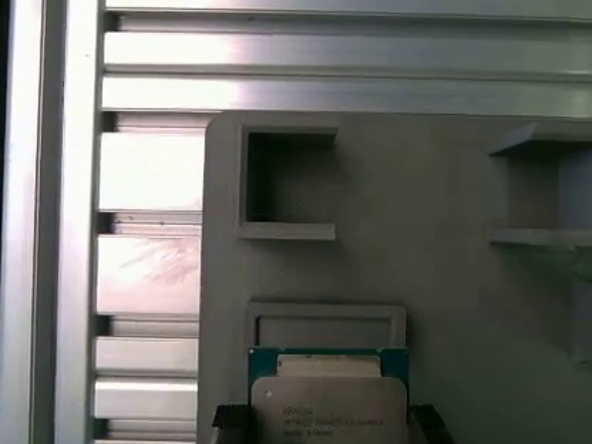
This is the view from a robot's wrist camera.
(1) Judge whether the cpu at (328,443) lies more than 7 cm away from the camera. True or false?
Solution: true
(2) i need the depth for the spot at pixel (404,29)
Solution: Measured from the camera, the spot at pixel (404,29) is 22.1 cm away.
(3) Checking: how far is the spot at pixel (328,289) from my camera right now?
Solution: The scene depth at the spot at pixel (328,289) is 21.4 cm.
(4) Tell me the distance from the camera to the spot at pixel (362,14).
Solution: The depth of the spot at pixel (362,14) is 22.0 cm.
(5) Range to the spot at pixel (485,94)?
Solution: The camera sees the spot at pixel (485,94) at a depth of 22.1 cm.
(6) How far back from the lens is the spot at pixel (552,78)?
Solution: The estimated depth of the spot at pixel (552,78) from the camera is 22.2 cm.
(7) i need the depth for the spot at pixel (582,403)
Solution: From the look of it, the spot at pixel (582,403) is 21.6 cm from the camera.
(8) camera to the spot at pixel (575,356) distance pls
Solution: The range from the camera to the spot at pixel (575,356) is 21.5 cm.
